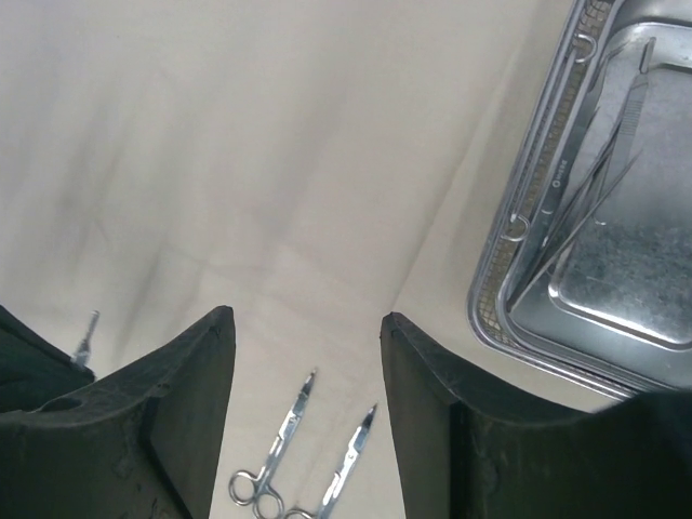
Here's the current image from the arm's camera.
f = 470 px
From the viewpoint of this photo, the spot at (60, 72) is 46.0 cm away.
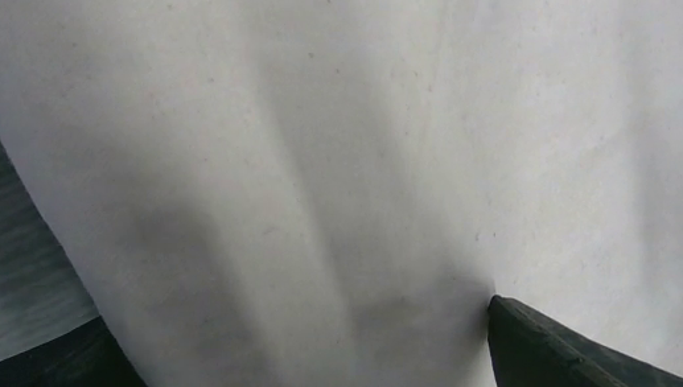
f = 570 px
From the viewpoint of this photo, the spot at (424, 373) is 15.5 cm away.
